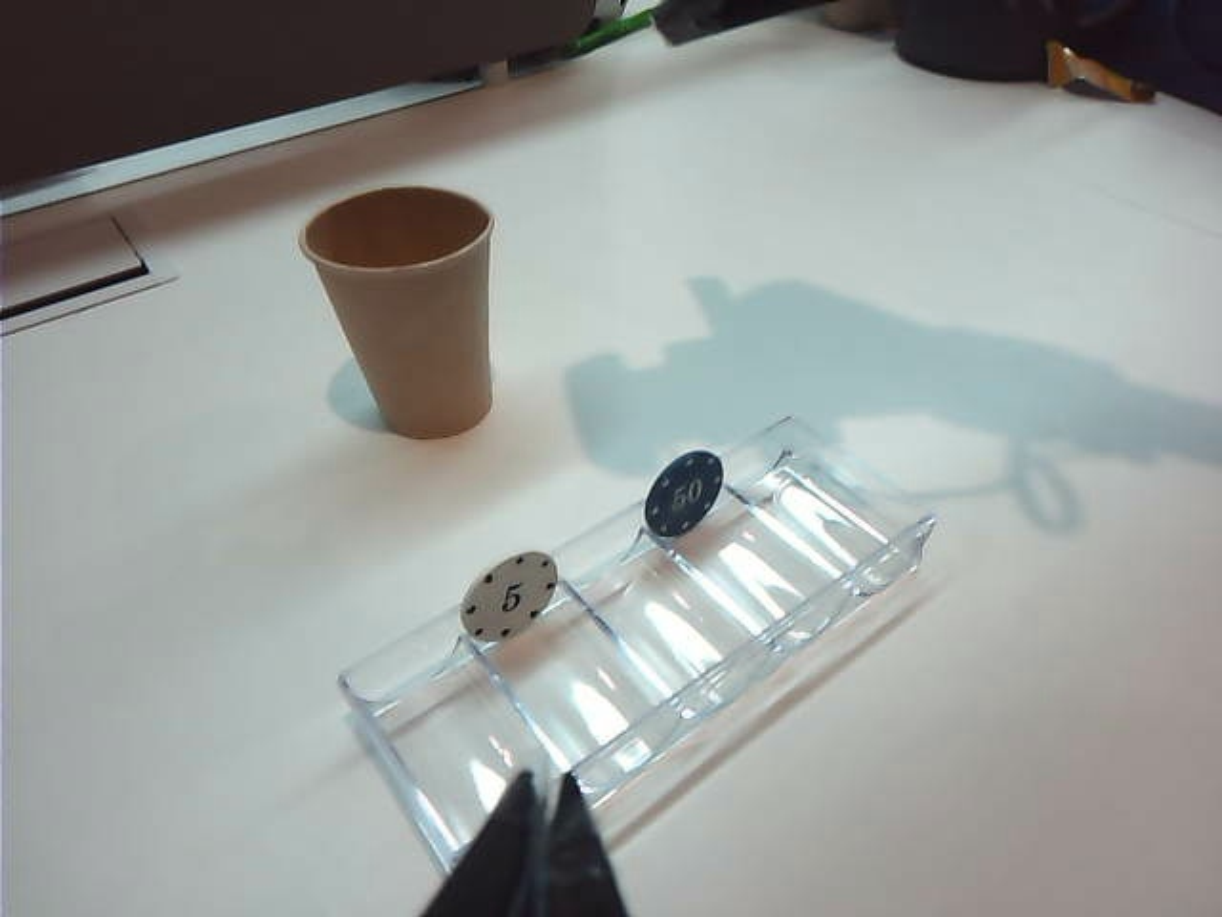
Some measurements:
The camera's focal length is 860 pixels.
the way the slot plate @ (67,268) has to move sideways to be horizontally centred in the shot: right.
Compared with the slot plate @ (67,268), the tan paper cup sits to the right in the photo.
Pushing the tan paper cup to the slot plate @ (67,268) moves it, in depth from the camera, farther
